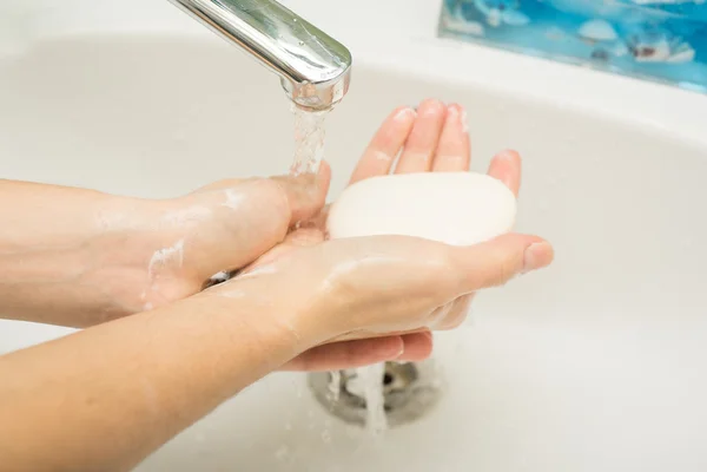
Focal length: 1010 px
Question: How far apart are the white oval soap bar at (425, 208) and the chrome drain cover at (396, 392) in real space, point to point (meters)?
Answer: 0.131

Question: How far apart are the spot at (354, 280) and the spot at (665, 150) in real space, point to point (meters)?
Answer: 0.194

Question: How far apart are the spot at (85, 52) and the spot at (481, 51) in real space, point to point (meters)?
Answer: 0.215

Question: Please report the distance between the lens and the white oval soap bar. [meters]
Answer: 0.452

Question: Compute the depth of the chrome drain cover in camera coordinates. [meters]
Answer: 0.541

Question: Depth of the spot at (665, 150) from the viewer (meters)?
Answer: 0.497

